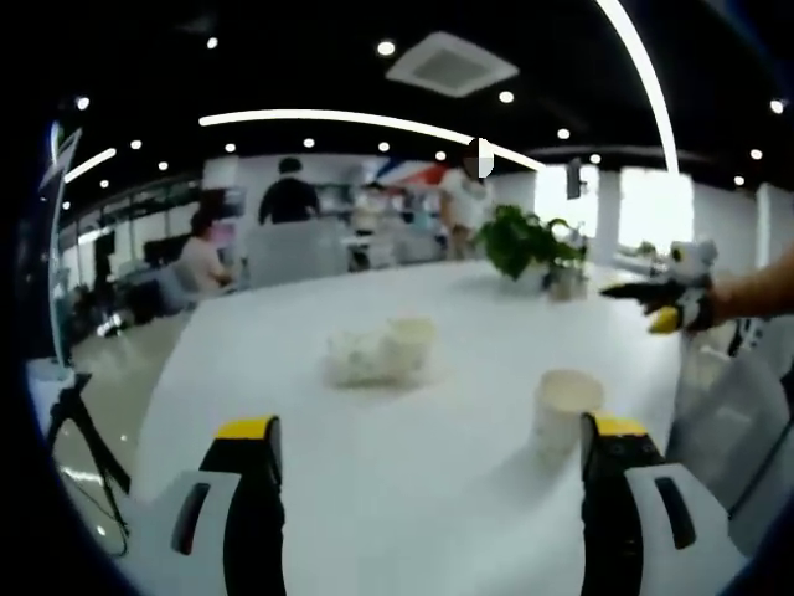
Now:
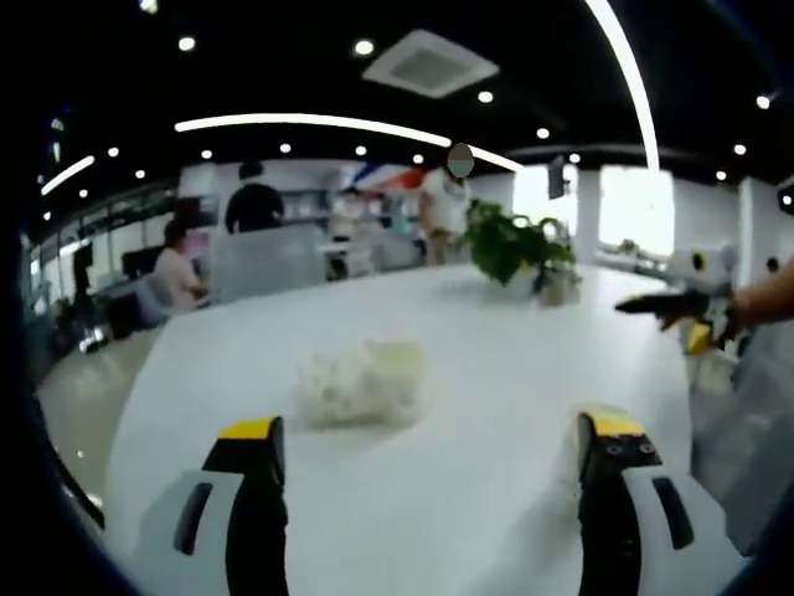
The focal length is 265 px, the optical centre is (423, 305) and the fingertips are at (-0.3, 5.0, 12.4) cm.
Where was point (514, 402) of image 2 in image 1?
[513, 378]
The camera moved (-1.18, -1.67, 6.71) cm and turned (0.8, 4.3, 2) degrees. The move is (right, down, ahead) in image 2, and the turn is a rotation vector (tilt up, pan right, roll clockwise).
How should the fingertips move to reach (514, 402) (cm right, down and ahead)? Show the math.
Same point in image 1: (513, 378)
Lens distortion: too large to triangulate
Depth by eye ≈ 33.7 cm
Right of the camera ≈ 12.6 cm
Down from the camera ≈ 13.6 cm
From the fingertips = (right, down, depth) - fingertips = (12.6, 13.6, 33.7) - (-0.3, 5.0, 12.4) = (12.9, 8.6, 21.3) cm
Would closing now pinch that exact spot? no
